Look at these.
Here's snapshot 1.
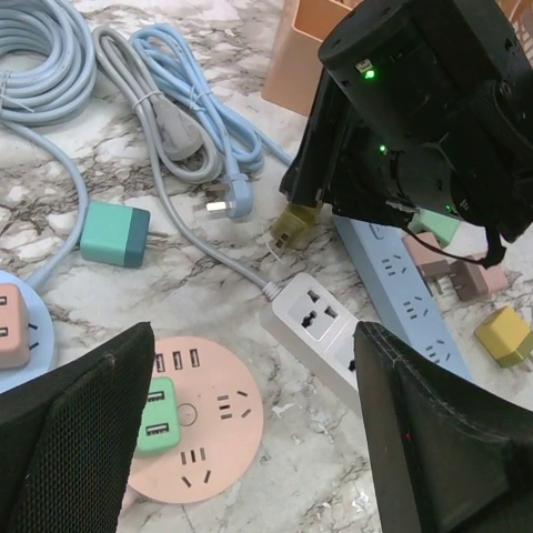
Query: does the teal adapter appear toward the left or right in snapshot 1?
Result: Left.
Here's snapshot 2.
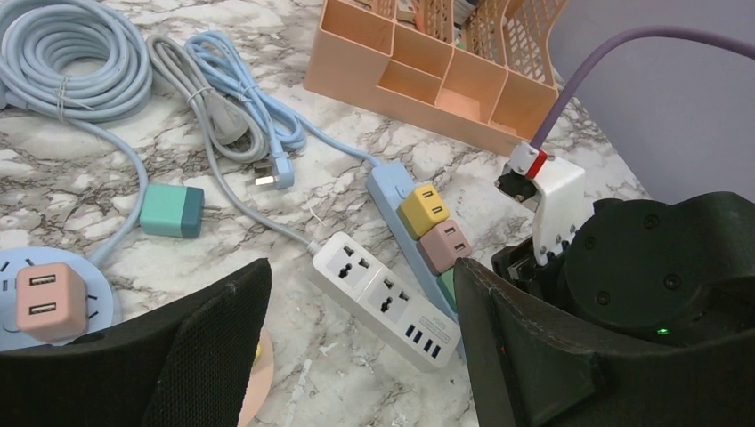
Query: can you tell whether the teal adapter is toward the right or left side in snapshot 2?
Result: Left.
